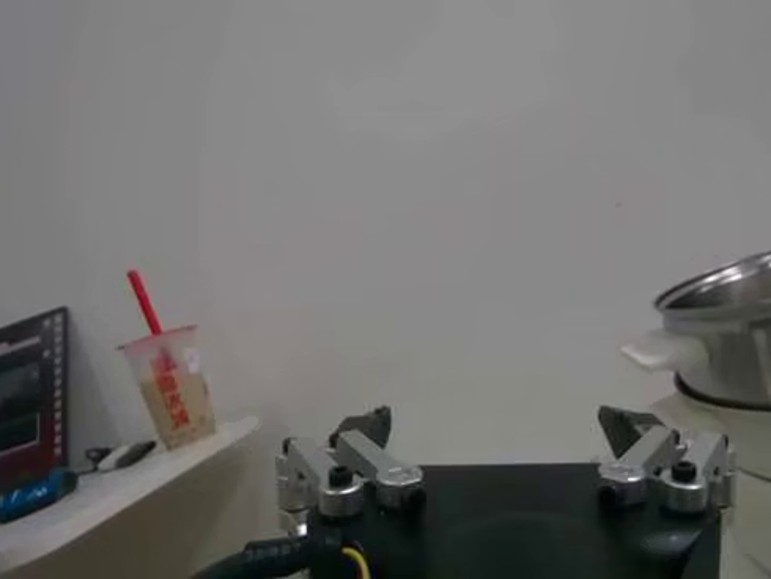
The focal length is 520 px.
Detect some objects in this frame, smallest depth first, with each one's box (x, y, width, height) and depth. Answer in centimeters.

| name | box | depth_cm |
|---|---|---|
| plastic drink cup | [120, 326, 96, 122] | 63.9 |
| red straw | [127, 269, 35, 66] | 66.1 |

